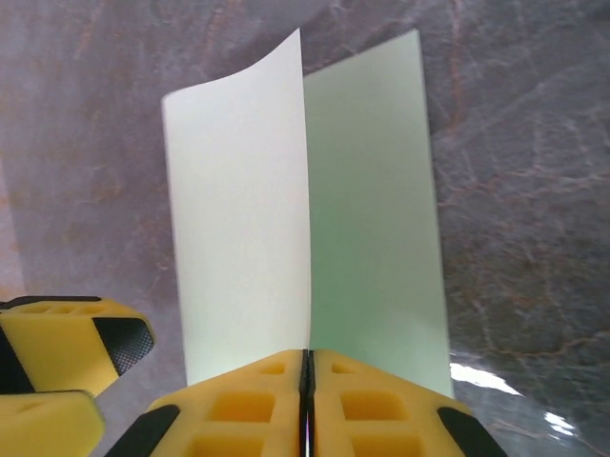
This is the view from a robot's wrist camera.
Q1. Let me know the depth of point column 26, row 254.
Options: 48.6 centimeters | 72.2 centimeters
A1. 48.6 centimeters

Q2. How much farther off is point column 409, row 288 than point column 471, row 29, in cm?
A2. 2.1 centimeters

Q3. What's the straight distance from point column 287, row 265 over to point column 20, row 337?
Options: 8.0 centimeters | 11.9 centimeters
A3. 11.9 centimeters

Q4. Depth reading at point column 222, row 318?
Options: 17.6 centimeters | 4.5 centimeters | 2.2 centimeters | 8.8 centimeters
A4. 17.6 centimeters

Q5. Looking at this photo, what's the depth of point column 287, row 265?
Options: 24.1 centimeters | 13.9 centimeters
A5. 13.9 centimeters

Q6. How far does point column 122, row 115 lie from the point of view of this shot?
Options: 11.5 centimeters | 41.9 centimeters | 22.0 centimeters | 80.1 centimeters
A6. 22.0 centimeters

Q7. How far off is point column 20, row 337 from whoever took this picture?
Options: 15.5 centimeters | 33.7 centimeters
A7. 15.5 centimeters

